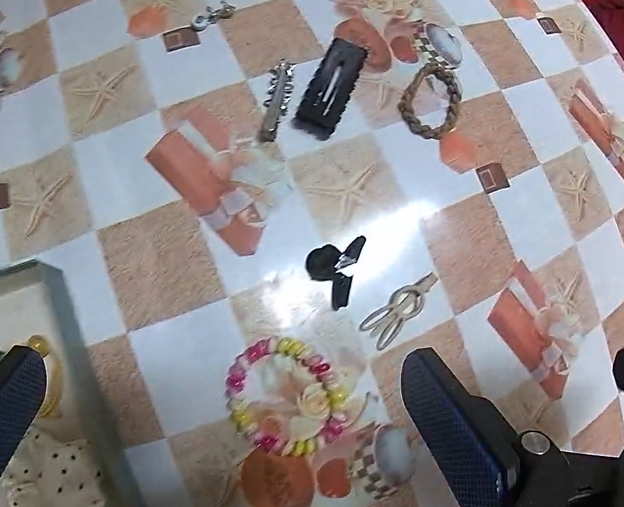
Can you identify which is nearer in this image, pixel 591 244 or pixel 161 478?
pixel 161 478

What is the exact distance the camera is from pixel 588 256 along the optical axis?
0.970ft

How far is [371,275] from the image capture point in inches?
10.39

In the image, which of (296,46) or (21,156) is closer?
(21,156)

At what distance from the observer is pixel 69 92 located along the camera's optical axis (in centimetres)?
25.6

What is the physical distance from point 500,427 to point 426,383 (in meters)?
0.026

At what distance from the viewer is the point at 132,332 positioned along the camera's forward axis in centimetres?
23.4

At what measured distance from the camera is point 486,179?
0.957 feet

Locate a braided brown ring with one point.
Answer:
(432,103)

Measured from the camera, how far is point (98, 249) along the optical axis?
0.784 feet

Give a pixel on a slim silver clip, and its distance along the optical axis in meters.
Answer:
(276, 100), 0.277 meters

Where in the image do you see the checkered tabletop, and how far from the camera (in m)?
(359, 197), 0.273 m

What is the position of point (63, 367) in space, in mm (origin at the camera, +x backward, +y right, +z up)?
(-217, -143, -71)

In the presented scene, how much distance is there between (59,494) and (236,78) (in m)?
0.278

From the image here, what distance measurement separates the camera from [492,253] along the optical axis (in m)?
0.281

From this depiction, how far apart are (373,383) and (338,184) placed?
0.125m

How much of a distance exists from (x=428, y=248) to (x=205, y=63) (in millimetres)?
198

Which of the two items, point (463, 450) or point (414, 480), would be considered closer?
point (463, 450)

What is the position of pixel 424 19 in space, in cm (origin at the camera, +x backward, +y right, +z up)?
(-31.4, 10.2, 18.9)

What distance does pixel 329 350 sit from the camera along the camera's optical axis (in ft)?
0.824

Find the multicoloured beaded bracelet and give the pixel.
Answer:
[285,397]

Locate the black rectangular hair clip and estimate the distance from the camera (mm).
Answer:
(332, 86), 279 mm
